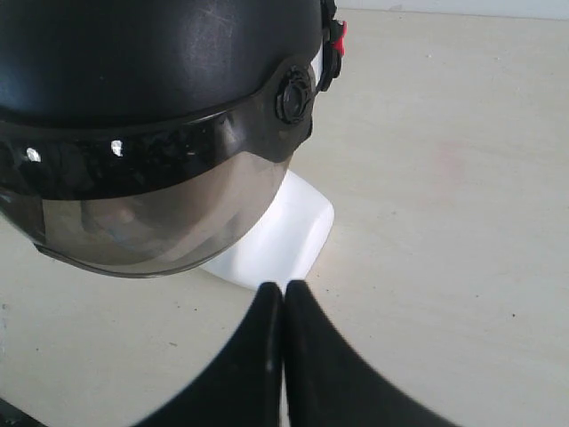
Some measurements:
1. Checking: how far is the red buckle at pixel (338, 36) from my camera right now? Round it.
The red buckle at pixel (338, 36) sits about 33 centimetres away.
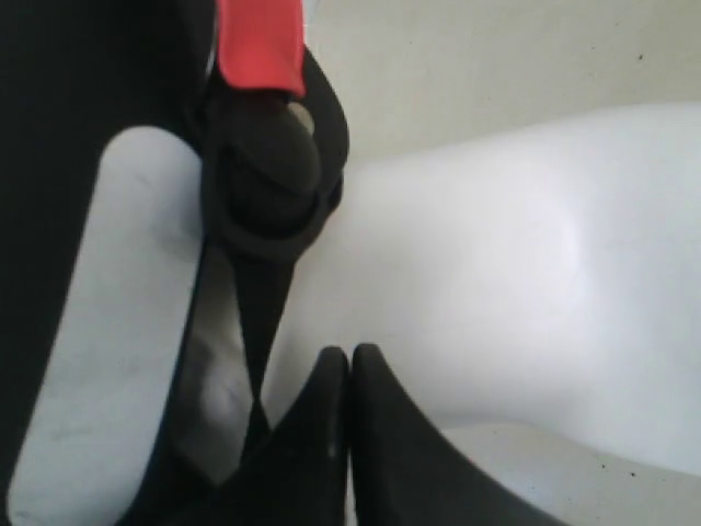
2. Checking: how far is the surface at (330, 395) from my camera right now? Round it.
The surface at (330, 395) sits about 9 centimetres away.
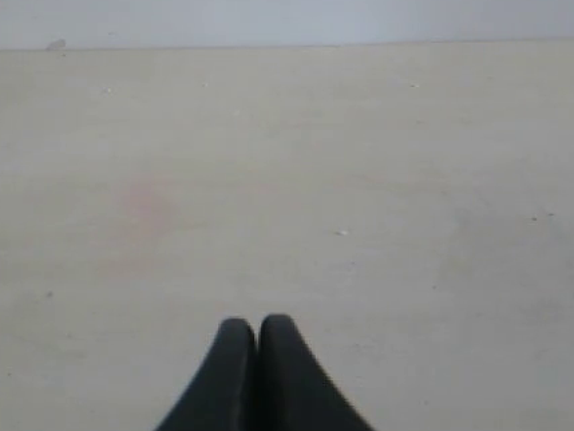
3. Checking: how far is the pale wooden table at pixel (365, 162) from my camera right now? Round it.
The pale wooden table at pixel (365, 162) sits about 49 centimetres away.
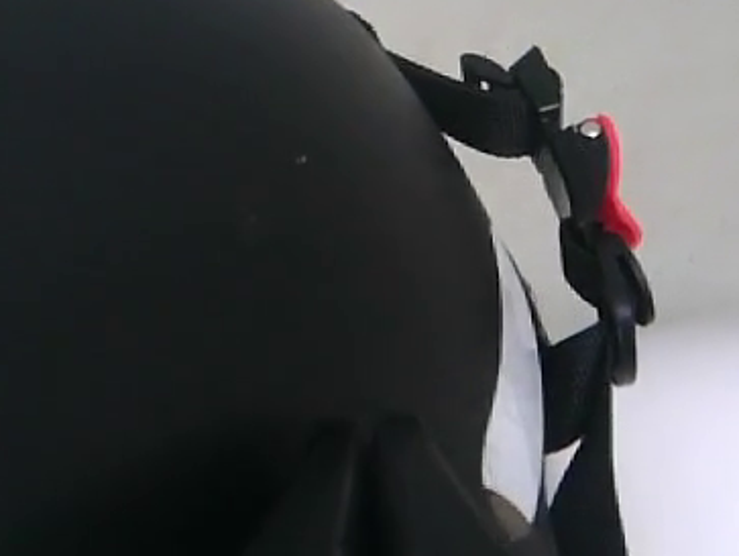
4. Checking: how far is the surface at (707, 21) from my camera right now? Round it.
The surface at (707, 21) sits about 45 centimetres away.
